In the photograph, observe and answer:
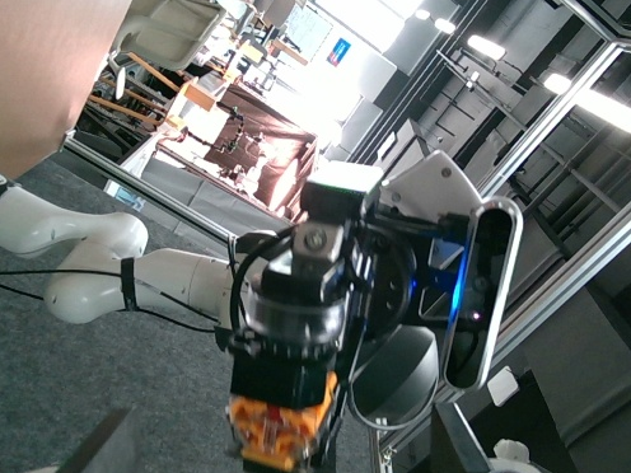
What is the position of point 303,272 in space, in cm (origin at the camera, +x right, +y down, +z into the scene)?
(-0.7, 2.0, 28.0)

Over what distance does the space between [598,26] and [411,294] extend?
128.8 cm

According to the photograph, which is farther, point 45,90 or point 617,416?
point 617,416

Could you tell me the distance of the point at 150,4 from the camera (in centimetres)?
217.1

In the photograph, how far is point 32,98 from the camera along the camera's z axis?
3.764 ft

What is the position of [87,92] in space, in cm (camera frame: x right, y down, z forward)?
(-68.9, -43.6, 148.0)

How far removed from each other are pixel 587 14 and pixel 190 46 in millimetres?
1598

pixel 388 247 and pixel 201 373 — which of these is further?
pixel 201 373

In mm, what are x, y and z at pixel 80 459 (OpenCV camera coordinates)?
(-56, 54, 119)

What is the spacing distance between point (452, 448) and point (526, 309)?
983 millimetres

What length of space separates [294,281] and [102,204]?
1445 mm

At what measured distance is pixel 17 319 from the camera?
104.7 centimetres

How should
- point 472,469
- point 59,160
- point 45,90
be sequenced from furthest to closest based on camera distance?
point 59,160 > point 45,90 > point 472,469

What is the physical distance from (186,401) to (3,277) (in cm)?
49.6

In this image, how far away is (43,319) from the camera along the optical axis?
3.562 feet

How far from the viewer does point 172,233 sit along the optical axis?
1.702 meters

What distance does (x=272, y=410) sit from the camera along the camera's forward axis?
11.71 inches

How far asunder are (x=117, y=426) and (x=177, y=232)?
1656mm

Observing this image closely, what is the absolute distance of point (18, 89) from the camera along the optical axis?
3.485 feet

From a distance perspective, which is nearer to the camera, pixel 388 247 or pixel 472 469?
pixel 472 469

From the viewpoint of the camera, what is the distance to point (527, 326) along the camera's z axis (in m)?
1.014

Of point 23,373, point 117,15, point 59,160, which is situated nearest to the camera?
point 23,373

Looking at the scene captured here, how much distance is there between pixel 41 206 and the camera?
87.7 centimetres
